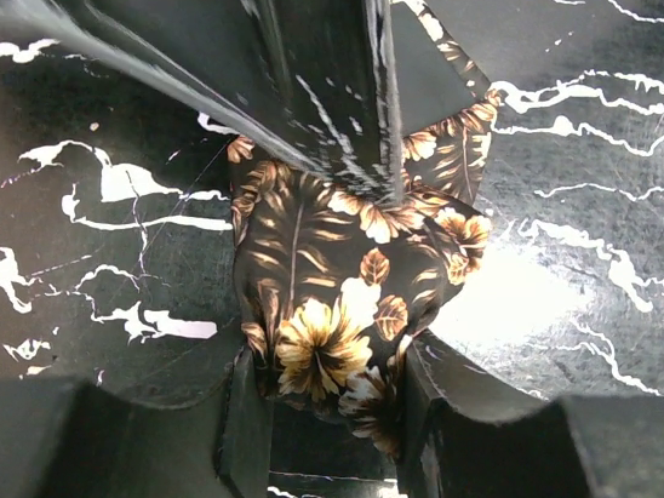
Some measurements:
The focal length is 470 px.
pixel (448, 3) vs pixel (405, 384), which is further away
Return JSON.

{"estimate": "pixel (448, 3)"}

Pixel (623, 183) is how far from the camera, in cm? Return JSON.

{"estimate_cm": 16.7}

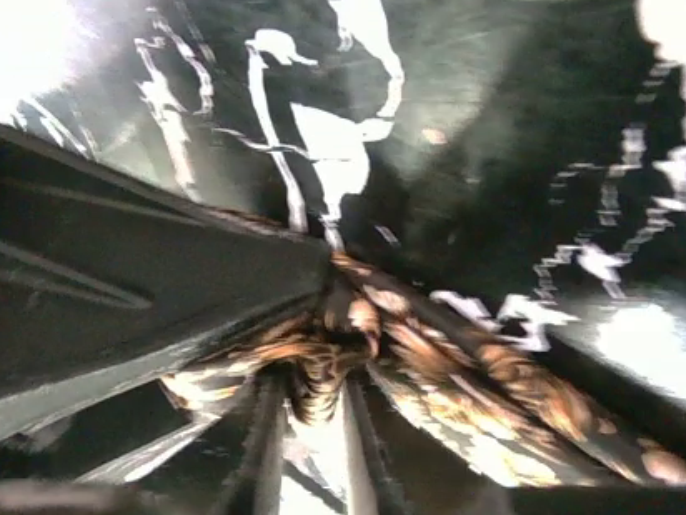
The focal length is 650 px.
pixel (243, 462) vs pixel (498, 314), which is further away
Return JSON.

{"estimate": "pixel (498, 314)"}

Pixel (635, 124) is how far from the camera, in cm? Return JSON.

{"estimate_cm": 7.1}

